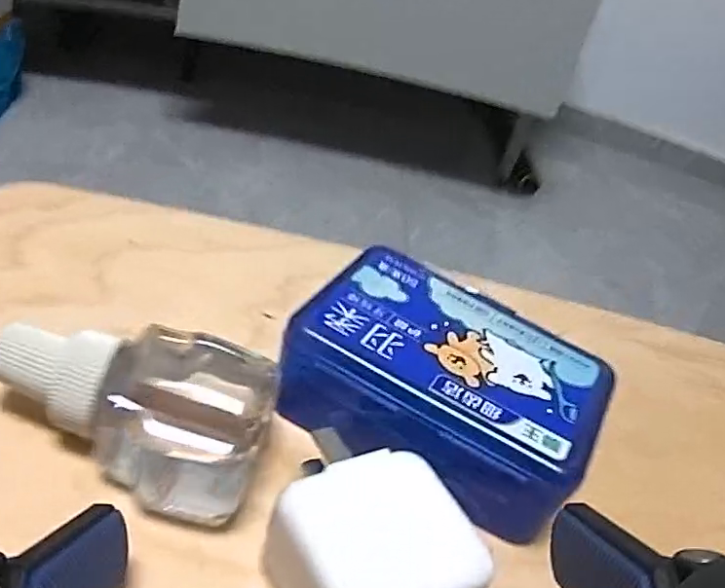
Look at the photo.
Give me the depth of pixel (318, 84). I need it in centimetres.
From where the picture was taken, pixel (318, 84) is about 146 centimetres away.
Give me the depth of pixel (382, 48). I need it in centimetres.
From where the picture was taken, pixel (382, 48) is about 106 centimetres away.
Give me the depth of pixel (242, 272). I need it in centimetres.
From where the picture was taken, pixel (242, 272) is about 26 centimetres away.
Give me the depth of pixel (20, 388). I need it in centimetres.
From where the picture was taken, pixel (20, 388) is about 17 centimetres away.
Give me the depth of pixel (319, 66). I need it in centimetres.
From where the picture was taken, pixel (319, 66) is about 153 centimetres away.
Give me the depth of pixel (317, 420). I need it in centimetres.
From where the picture was taken, pixel (317, 420) is about 20 centimetres away.
